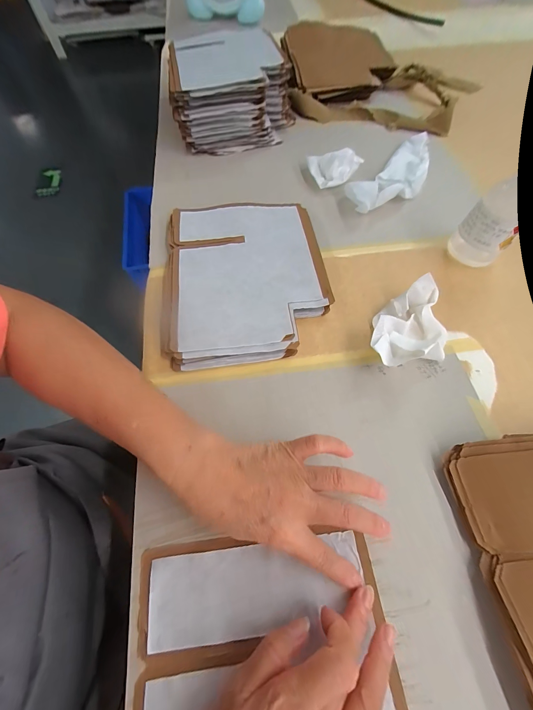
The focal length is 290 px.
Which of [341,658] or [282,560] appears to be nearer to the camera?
[341,658]

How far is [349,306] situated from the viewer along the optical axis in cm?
38.2

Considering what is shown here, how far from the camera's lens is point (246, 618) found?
0.23m

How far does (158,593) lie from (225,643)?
0.212ft

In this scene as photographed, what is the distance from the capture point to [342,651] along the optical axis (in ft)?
0.61

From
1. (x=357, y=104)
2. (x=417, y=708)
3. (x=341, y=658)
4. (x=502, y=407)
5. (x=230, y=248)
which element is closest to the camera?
(x=341, y=658)

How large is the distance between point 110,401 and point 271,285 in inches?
9.16

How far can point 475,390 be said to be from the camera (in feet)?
1.07

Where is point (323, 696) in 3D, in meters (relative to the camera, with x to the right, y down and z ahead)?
(0.034, 0.206, 0.176)

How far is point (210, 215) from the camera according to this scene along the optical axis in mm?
436

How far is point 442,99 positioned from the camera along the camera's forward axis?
1.930 ft

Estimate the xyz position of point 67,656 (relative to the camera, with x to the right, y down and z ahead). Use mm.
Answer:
(-159, 242, 235)

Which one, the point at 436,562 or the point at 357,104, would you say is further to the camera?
the point at 357,104

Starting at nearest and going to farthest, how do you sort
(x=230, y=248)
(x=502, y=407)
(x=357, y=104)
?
(x=502, y=407), (x=230, y=248), (x=357, y=104)

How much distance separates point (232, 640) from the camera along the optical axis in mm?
228

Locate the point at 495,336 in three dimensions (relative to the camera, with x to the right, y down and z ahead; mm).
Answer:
(281, -23, 361)

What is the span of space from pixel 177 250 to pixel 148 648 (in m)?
0.42

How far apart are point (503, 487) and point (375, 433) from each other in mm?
111

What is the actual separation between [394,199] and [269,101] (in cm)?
29.1

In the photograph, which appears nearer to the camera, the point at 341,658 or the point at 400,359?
the point at 341,658

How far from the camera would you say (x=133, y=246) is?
1167mm

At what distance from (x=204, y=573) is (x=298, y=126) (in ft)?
2.39

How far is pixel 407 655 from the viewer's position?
22.6 cm
